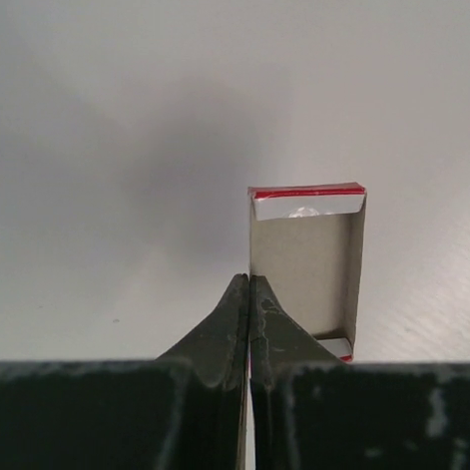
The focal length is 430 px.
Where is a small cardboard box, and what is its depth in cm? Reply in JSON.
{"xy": [306, 218], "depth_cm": 14.3}
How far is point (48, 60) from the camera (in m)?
0.170
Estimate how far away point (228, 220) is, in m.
0.189
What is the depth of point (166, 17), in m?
0.167
